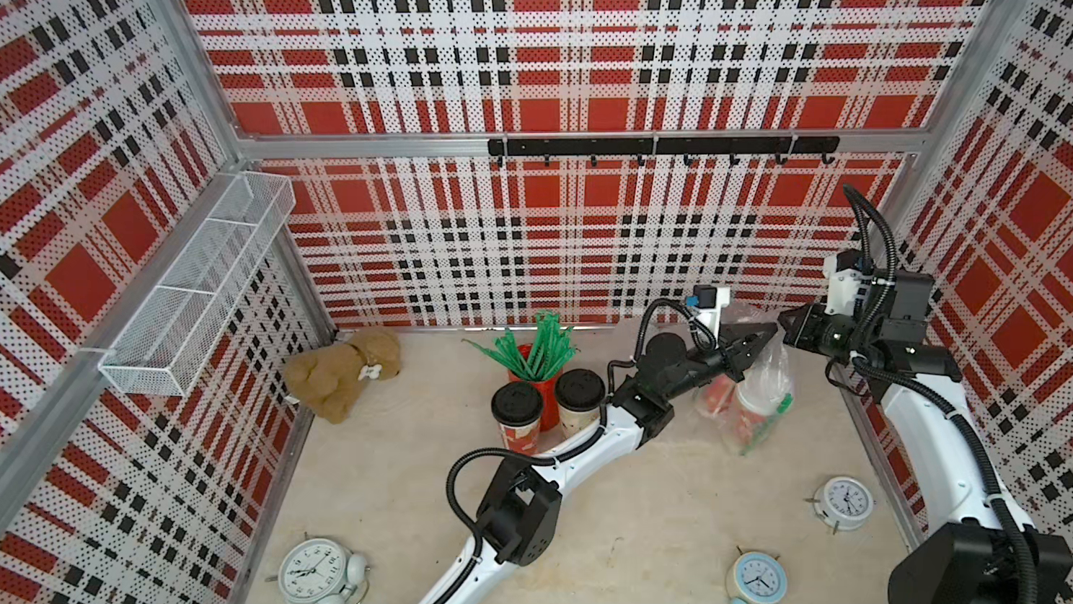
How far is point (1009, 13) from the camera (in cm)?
75.4
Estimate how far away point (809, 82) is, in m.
0.850
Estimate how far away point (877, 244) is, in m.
1.054
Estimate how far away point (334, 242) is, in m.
1.086
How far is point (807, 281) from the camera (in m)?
1.171
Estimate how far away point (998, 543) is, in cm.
45.1
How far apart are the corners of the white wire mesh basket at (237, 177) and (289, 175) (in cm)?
7.8
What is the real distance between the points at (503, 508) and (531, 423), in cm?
21.2
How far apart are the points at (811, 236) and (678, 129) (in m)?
0.383
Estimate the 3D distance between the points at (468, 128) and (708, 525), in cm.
80.6
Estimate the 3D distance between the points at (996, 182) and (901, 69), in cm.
23.1
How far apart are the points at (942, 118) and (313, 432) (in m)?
1.257
